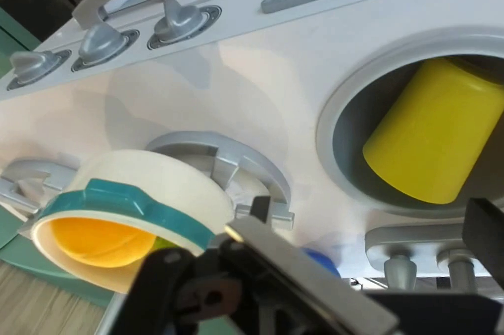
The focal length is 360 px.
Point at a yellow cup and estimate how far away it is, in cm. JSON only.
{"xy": [438, 132], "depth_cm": 22.8}
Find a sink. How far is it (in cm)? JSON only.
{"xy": [326, 133], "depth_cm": 24.2}
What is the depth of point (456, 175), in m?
0.243
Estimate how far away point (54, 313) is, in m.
1.920
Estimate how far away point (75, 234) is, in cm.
23.5
